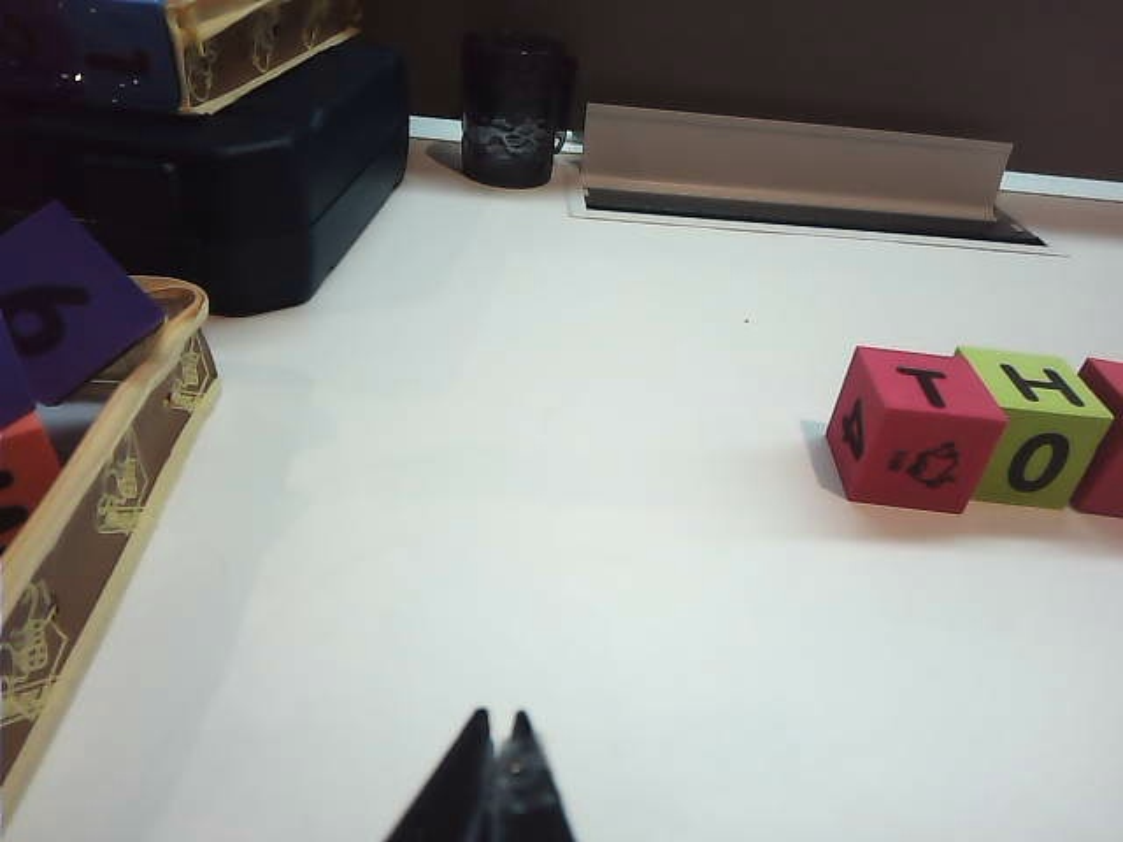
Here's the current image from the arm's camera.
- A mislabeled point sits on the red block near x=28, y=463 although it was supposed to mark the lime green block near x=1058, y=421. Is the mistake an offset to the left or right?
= left
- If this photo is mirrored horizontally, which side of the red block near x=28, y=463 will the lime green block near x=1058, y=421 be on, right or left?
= left
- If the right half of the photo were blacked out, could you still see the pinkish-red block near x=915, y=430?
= no
